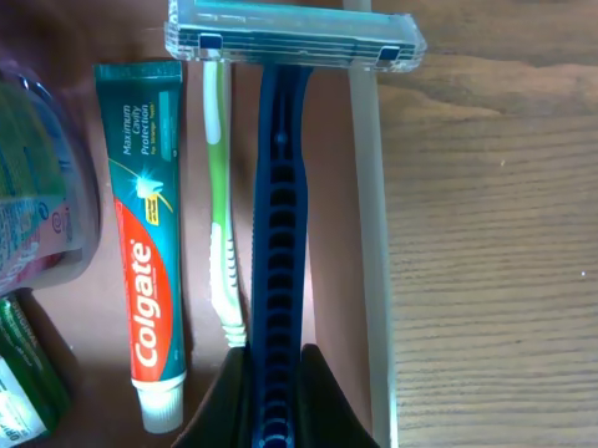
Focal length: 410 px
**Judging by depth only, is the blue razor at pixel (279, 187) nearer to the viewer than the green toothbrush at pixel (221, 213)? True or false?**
True.

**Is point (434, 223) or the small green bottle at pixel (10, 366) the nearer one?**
The small green bottle at pixel (10, 366).

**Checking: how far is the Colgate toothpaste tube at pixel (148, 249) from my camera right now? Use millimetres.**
~145 millimetres.

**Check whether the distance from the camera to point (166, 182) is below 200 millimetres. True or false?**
True.

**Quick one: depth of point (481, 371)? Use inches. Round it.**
~8 inches.

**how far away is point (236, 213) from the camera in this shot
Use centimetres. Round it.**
~16 centimetres.

